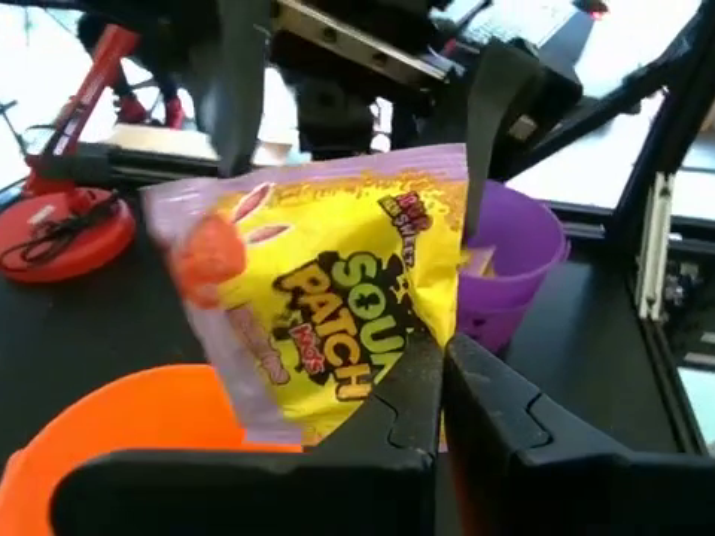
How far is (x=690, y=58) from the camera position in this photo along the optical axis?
0.422 metres

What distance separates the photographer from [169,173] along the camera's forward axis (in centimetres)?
66.1

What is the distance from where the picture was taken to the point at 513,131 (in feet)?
0.647

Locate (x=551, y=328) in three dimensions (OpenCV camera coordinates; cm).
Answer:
(19.6, 6.1, 47.7)

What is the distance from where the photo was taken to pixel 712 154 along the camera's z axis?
2452 mm

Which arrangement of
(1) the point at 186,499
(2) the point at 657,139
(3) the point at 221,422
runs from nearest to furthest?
(1) the point at 186,499 → (3) the point at 221,422 → (2) the point at 657,139

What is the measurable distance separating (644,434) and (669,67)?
331 millimetres

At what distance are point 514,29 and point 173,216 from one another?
3.101 feet

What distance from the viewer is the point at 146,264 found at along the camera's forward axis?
53.8 centimetres

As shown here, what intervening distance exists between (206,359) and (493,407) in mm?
411

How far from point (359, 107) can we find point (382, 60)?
1.13 inches

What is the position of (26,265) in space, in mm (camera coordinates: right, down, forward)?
(-332, -2, 493)

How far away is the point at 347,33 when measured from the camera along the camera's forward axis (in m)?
0.165

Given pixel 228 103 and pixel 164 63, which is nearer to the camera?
pixel 228 103

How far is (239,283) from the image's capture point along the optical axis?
0.353 ft

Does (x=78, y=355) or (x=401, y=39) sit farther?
(x=78, y=355)

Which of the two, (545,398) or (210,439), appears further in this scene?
(210,439)

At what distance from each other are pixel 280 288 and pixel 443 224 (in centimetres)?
3.8

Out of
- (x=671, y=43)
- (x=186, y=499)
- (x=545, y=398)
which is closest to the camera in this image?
(x=186, y=499)

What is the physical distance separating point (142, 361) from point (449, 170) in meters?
0.413

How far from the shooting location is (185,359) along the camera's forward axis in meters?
0.442

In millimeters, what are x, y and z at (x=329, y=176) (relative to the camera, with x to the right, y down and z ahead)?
(-6, -20, 107)

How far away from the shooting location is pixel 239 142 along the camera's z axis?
11.3cm
